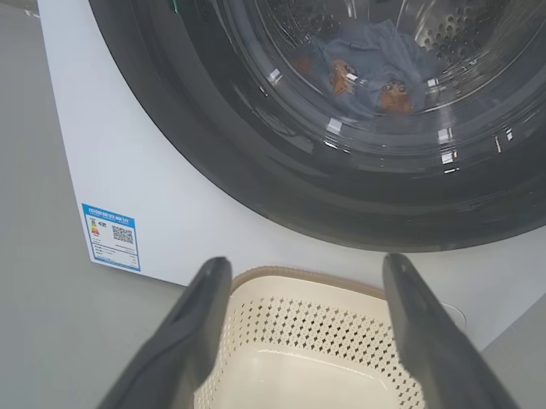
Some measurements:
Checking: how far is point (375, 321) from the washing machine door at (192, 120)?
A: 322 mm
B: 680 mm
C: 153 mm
A
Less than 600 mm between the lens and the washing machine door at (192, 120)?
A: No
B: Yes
B
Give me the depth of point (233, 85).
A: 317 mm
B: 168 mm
A
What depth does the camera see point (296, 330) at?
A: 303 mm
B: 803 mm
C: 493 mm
C
